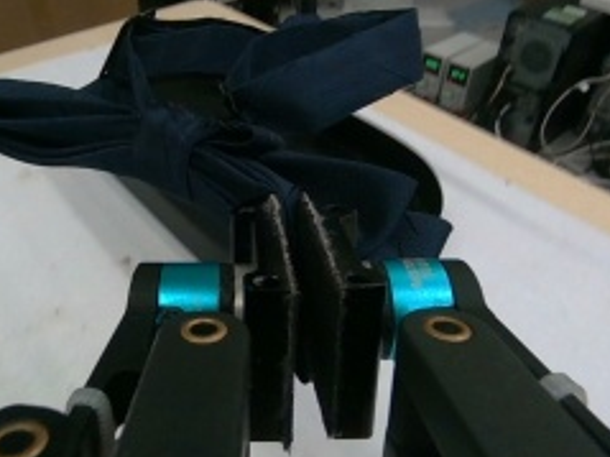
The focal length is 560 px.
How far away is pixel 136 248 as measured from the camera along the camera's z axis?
0.33m

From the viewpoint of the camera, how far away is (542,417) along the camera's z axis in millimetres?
57

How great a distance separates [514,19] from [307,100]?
144.7 cm

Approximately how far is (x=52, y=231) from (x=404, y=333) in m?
0.32

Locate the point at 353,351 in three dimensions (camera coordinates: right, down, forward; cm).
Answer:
(0.7, 1.8, 8.1)

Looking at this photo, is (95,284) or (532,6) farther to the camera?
(532,6)

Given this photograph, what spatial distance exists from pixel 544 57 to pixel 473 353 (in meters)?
1.53

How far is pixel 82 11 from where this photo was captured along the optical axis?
1.79m

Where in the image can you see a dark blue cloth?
[202, 128]

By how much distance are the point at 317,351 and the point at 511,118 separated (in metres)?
1.61

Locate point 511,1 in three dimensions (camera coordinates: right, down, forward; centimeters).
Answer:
(86.6, -96.6, 246.8)

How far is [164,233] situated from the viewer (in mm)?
340

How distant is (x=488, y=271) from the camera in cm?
33.5

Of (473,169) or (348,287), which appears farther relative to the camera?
(473,169)

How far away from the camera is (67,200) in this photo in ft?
1.18

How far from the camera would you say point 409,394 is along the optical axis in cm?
6.9

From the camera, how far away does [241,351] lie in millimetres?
65
